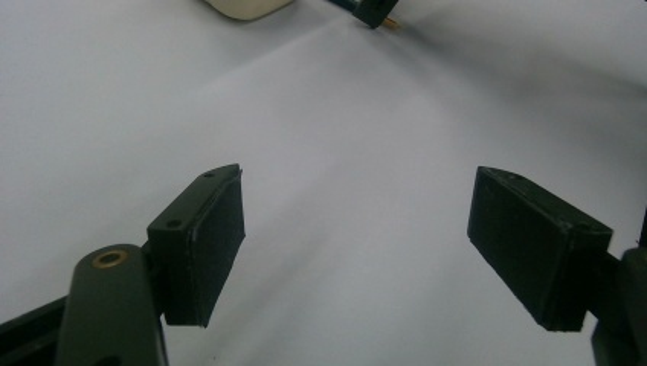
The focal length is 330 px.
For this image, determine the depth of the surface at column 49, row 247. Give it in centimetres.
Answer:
14.0
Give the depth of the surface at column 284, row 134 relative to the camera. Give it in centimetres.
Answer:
20.0
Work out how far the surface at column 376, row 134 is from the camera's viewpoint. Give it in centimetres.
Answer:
21.6
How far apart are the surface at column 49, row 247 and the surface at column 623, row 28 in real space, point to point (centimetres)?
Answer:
55.1
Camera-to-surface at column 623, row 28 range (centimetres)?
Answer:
37.3
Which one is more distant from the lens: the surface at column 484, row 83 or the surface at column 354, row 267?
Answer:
surface at column 484, row 83
